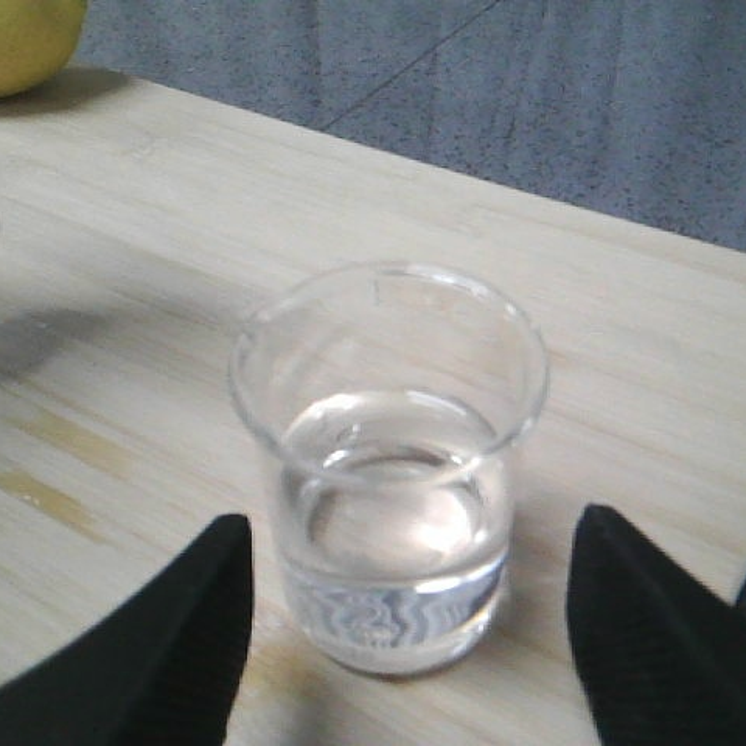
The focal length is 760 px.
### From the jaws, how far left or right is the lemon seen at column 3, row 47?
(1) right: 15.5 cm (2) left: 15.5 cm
2

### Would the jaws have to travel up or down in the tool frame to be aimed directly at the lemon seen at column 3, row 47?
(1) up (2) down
1

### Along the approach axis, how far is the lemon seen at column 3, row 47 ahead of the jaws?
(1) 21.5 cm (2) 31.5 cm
1

